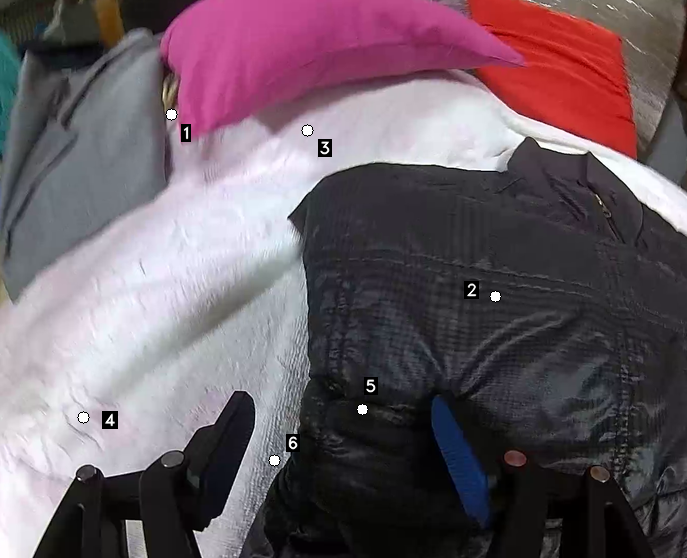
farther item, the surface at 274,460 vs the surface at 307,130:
the surface at 307,130
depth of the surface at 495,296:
12 cm
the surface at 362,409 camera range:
10 cm
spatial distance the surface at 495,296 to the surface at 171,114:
43 cm
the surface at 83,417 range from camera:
13 cm
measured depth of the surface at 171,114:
34 cm
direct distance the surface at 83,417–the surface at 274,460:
14 cm
